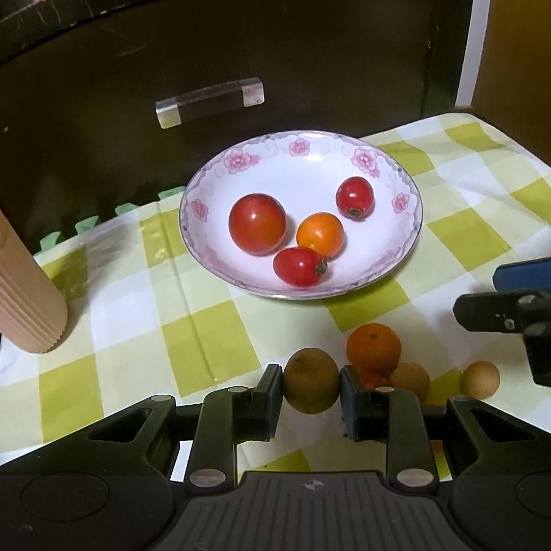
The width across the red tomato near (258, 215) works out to 0.041 meters.
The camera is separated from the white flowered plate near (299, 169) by 0.313 meters.
